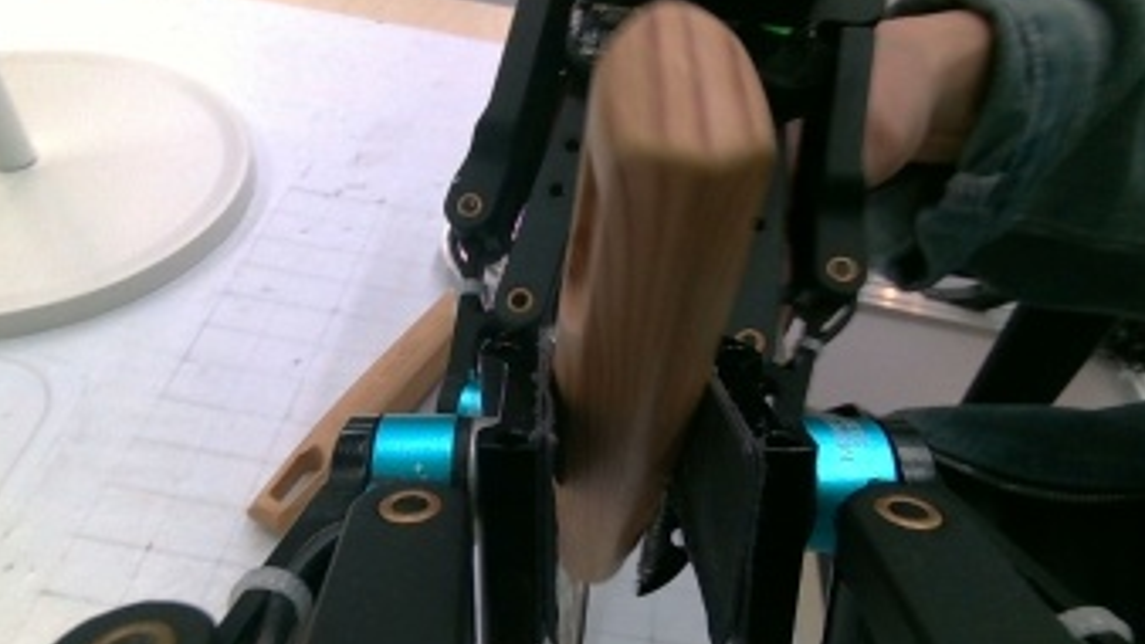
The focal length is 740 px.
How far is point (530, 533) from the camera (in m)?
0.08
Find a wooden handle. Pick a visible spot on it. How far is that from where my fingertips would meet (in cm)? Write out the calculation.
Where the fingertips would meet: pixel (609, 396), depth ~ 11.2 cm
Wooden handle: pixel (679, 150), depth ~ 6.0 cm
Forward = object depth - fingertip depth = 6.0 - 11.2 = -5.2 cm
Right of the fingertips ~ 0.1 cm
Down from the fingertips ~ -2.3 cm
Total distance = sqrt(forward**2 + right**2 + down**2) = sqrt((-5.2)**2 + 0.1**2 + (-2.3)**2) = 5.7 cm
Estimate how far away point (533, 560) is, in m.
0.08
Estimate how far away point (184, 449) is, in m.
0.26
